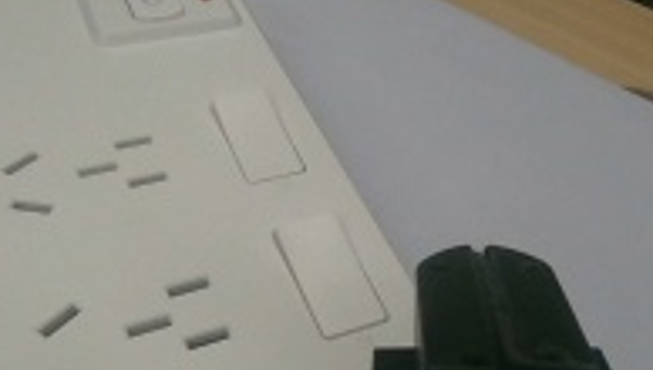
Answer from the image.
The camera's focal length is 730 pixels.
nearest to cam (point <634, 216>|point <553, 48>) ... point <634, 216>
farther item, point <355, 301> vs point <334, 82> ... point <334, 82>
point <651, 190> to point <355, 301> straight line (mm) ... 113
